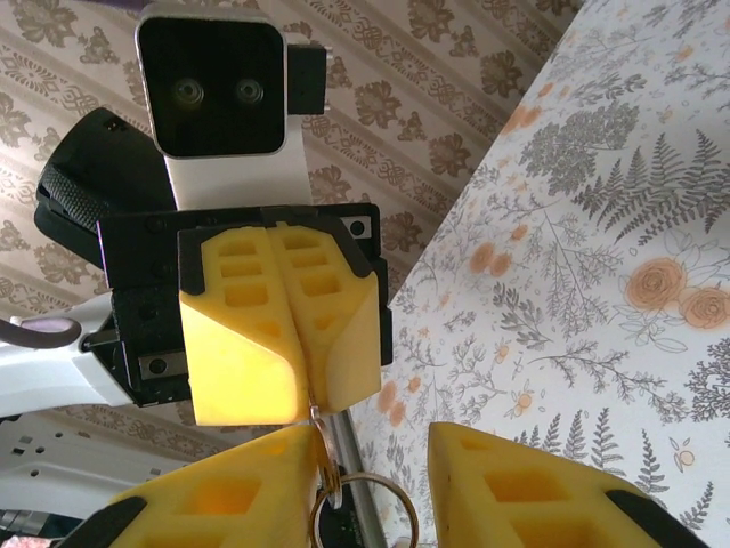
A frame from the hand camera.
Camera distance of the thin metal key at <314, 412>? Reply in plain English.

The thin metal key at <314, 412> sits 93mm from the camera.

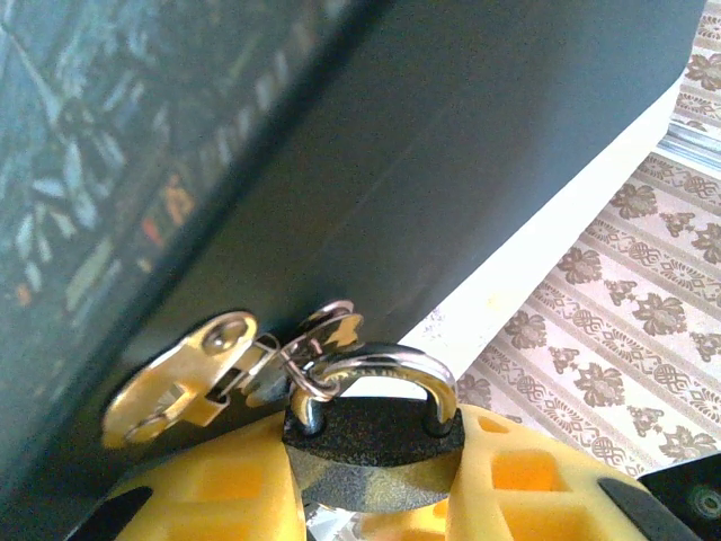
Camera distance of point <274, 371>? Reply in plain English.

Point <274, 371> sits 73mm from the camera.

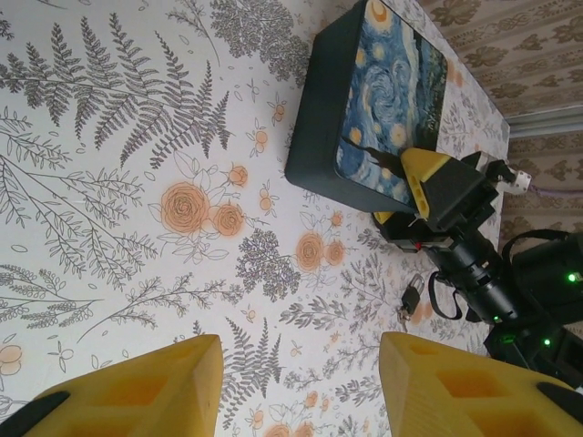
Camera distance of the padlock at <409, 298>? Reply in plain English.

The padlock at <409, 298> sits 516mm from the camera.

